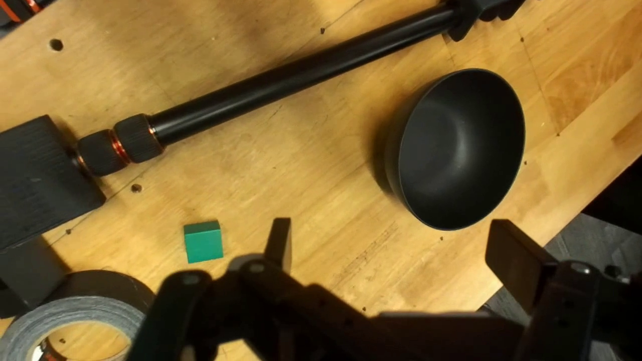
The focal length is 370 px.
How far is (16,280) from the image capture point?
0.951ft

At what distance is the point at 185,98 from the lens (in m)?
0.34

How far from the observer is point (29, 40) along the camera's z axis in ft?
0.95

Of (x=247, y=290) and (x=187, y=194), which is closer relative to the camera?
(x=247, y=290)

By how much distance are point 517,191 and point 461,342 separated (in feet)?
1.63

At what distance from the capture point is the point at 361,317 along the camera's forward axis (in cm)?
8.7

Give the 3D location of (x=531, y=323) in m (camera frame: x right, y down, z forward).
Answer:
(0.047, 0.032, 0.084)

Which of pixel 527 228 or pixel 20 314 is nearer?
pixel 20 314

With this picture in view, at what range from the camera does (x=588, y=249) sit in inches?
81.34

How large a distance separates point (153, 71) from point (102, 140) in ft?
0.26

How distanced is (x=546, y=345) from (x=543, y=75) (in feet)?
1.65

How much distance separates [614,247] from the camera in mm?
2142

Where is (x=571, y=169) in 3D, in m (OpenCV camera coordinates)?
(0.369, -0.019, 0.546)

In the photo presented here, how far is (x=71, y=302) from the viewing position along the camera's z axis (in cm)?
30.7

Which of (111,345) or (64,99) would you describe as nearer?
(64,99)

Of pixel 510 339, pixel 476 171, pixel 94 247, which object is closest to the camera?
pixel 510 339

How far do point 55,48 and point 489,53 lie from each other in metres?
0.44

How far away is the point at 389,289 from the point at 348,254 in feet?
0.28

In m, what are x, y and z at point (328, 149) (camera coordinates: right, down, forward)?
(0.007, -0.036, 0.403)

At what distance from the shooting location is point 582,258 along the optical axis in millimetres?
2071

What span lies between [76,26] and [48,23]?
1.9 centimetres

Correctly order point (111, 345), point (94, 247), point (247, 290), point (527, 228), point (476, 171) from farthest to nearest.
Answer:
1. point (527, 228)
2. point (476, 171)
3. point (111, 345)
4. point (94, 247)
5. point (247, 290)

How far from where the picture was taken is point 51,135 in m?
0.28
